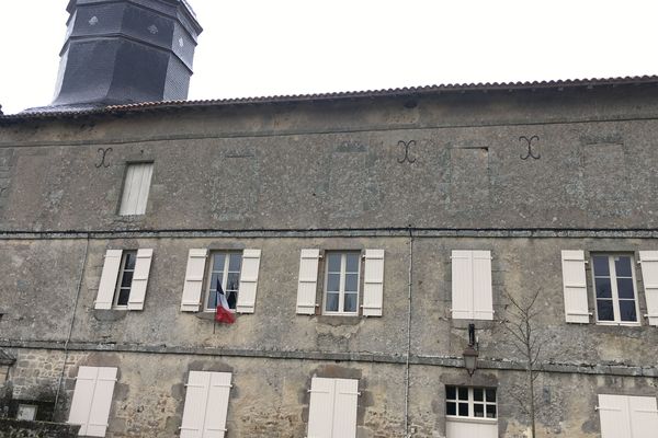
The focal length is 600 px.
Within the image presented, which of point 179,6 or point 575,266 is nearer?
point 575,266

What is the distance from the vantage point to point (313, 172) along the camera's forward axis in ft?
41.0

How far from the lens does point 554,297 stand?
1050 centimetres

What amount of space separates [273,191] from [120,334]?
4217 millimetres

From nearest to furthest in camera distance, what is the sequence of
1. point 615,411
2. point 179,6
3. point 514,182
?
point 615,411 < point 514,182 < point 179,6

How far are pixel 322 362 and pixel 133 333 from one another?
3.94 metres

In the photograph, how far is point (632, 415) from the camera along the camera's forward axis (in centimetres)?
954

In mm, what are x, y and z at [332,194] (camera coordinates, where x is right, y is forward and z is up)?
(78, 12219, 500)

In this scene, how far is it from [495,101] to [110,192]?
27.8 ft

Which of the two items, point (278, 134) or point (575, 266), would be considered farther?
point (278, 134)

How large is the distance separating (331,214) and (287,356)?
2910 mm

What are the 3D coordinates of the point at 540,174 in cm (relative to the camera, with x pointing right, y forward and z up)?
(398, 1137, 84)

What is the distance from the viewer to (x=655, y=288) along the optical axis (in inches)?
398

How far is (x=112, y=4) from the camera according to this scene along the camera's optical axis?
59.0ft

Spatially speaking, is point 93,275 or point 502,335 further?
point 93,275

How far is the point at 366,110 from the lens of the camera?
12703 millimetres

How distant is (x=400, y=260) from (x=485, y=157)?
2.63 m

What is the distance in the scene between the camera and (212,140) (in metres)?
13.3

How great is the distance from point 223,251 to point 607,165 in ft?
24.9

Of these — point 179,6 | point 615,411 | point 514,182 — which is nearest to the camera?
point 615,411

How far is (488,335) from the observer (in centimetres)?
1052

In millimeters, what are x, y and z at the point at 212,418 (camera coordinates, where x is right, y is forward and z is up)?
(-2132, 11016, -3653)

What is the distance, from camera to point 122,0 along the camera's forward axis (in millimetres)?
18016
